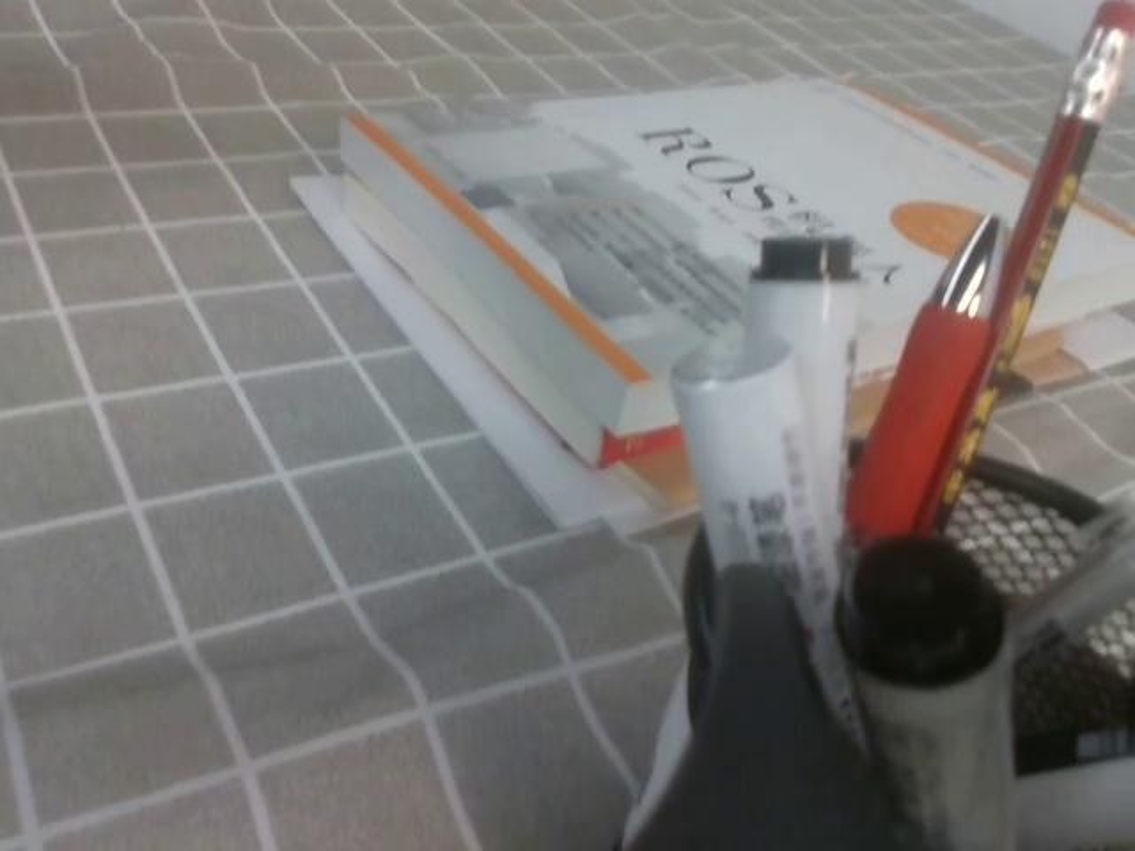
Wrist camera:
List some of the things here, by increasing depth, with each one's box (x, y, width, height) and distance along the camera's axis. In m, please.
white marker: [672, 337, 190, 404]; 0.119 m
red pen: [846, 215, 161, 328]; 0.176 m
black mesh pen holder: [683, 457, 452, 277]; 0.188 m
grey checkered tablecloth: [0, 0, 1135, 851]; 0.271 m
white book: [342, 80, 793, 356]; 0.358 m

